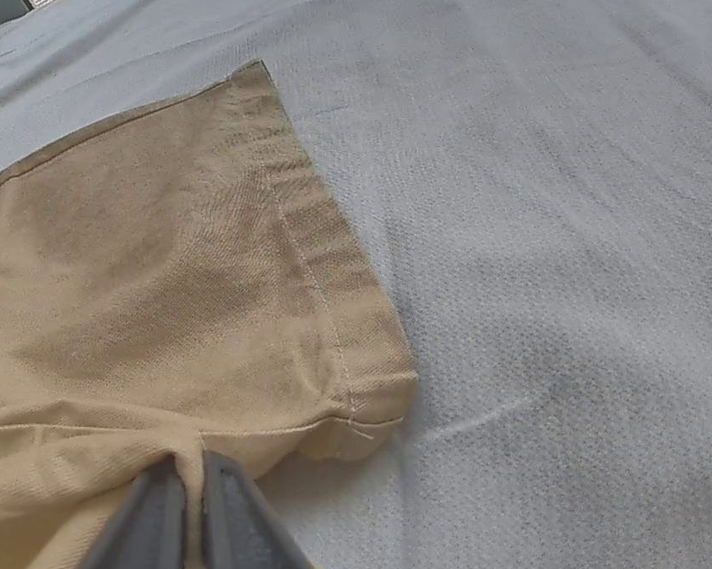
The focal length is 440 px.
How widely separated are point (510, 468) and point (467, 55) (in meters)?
0.20

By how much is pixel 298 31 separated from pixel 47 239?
219mm

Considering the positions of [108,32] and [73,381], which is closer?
[73,381]

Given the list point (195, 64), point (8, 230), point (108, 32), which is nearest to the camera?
point (8, 230)

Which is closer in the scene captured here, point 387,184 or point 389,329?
point 389,329

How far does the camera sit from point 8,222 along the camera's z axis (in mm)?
208

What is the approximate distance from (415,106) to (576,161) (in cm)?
7.7

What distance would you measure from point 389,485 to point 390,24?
0.852 ft

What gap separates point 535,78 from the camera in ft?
0.66

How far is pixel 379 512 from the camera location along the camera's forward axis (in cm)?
11.2

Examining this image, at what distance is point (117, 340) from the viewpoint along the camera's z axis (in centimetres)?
13.2

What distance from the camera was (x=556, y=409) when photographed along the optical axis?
4.70 inches

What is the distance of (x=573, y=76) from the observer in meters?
0.20

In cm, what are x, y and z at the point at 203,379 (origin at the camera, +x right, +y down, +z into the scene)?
(-4.3, 2.8, 12.2)

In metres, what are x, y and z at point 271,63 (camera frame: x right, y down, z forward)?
(-0.047, -0.141, 0.258)

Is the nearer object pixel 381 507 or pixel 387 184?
pixel 381 507

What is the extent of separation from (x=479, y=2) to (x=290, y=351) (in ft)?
0.85

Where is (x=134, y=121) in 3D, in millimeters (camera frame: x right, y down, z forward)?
(-136, -104, 241)

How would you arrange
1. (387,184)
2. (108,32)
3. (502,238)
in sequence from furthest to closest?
(108,32) > (387,184) > (502,238)

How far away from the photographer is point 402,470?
0.12m

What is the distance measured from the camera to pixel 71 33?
451mm

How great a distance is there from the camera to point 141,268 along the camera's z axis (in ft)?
0.51

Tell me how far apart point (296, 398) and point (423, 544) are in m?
0.05
